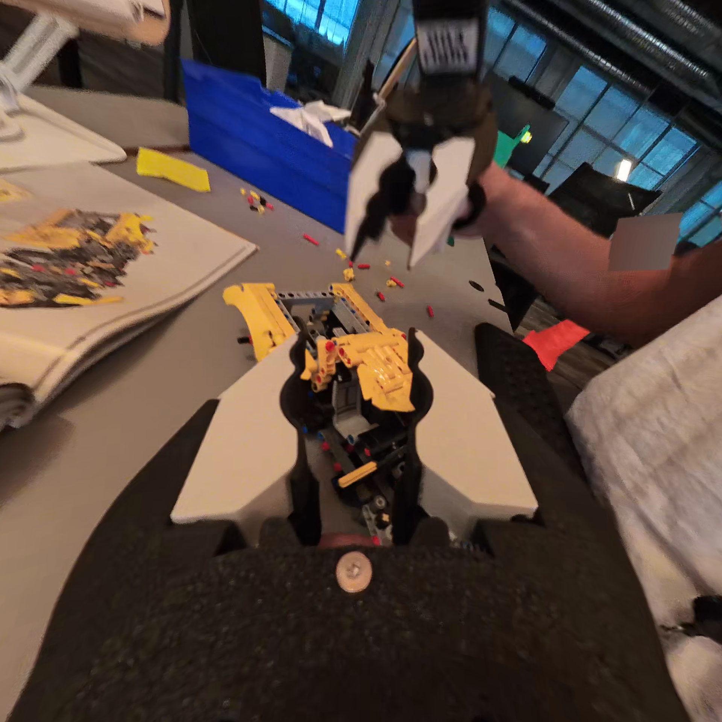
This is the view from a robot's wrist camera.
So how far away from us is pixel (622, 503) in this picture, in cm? ~23.3 centimeters
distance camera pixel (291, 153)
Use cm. ~42.6 centimeters
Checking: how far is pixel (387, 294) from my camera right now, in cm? ~40.8 centimeters
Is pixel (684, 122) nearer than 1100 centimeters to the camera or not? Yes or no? yes
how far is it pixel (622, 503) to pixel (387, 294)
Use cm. ~31.2 centimeters
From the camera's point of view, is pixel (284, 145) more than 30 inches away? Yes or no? no
